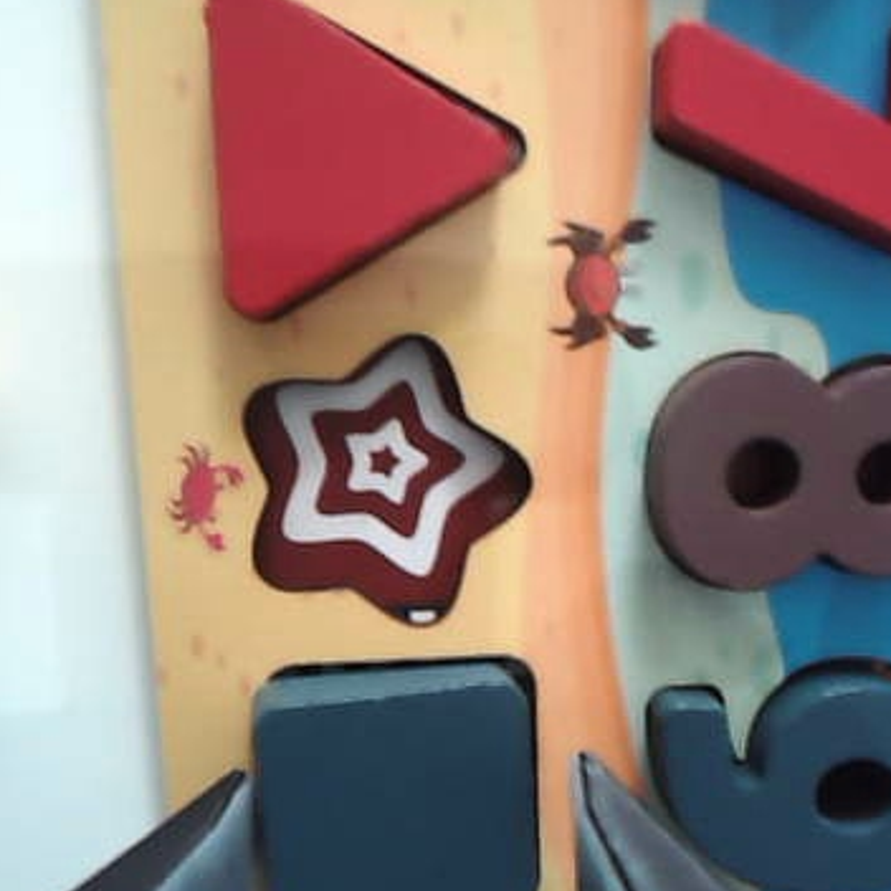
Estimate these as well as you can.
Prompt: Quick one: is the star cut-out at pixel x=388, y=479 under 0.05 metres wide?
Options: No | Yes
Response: Yes

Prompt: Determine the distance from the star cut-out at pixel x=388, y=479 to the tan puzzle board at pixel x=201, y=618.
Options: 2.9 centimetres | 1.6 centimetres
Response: 2.9 centimetres

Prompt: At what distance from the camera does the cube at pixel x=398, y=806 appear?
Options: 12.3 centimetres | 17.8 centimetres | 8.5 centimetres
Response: 12.3 centimetres

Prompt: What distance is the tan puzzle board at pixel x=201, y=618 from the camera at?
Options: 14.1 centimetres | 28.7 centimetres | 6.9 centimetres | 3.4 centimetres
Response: 14.1 centimetres

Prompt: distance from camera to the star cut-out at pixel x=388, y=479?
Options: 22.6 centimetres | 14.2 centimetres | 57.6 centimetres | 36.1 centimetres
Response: 14.2 centimetres

